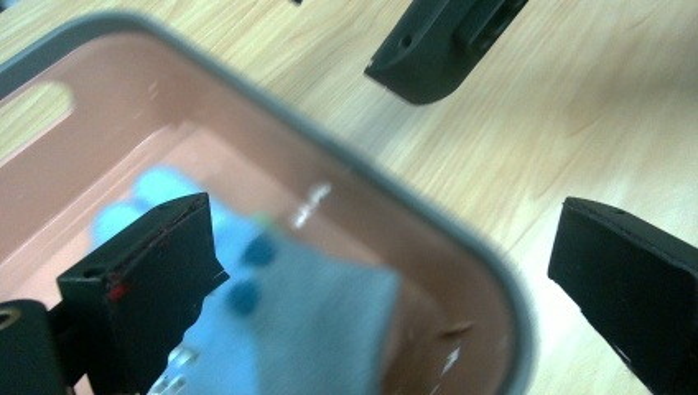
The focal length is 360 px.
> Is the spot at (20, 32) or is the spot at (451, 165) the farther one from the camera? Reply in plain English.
It's the spot at (20, 32).
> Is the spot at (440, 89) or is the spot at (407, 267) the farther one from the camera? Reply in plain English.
It's the spot at (407, 267).
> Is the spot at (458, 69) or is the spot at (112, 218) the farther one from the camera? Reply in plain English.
It's the spot at (112, 218).
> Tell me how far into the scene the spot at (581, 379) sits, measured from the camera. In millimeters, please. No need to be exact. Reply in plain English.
It's roughly 189 mm from the lens.
